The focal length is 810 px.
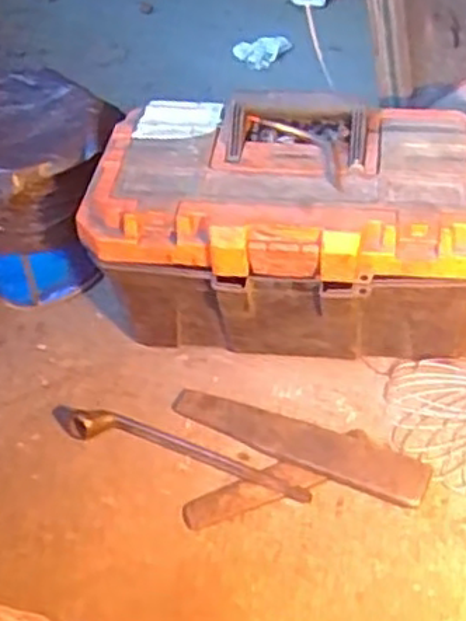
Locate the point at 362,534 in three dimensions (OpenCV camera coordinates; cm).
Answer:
(11.4, 19.5, 72.3)

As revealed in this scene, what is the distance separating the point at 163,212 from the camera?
720 millimetres

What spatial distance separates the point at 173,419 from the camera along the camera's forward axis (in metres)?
0.817

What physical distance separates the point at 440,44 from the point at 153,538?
586mm

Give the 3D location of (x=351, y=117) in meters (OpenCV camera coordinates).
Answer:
(0.113, -0.185, 0.752)

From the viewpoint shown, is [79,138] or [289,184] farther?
[79,138]

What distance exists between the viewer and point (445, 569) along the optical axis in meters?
0.698

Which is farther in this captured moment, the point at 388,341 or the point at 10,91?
the point at 10,91

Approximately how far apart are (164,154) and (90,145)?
8.4 cm

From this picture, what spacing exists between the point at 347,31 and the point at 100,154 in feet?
2.150

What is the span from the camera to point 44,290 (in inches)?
36.27

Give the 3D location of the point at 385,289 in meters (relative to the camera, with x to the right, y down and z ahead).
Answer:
(0.135, -0.019, 0.712)

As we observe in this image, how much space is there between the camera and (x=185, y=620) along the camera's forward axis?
69.7 cm

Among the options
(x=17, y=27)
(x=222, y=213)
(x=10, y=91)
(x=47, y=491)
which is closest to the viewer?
(x=222, y=213)

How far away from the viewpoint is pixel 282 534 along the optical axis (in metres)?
0.732

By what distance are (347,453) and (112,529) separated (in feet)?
0.720

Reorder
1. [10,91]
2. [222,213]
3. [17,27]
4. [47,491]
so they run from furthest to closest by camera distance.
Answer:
[17,27], [10,91], [47,491], [222,213]

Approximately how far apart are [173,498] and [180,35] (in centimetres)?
83.8

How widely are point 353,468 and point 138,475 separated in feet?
0.656

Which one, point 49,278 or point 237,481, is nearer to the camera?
point 237,481

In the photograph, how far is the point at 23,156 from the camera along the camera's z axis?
0.795m

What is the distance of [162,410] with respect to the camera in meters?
0.828

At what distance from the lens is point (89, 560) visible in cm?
73.8
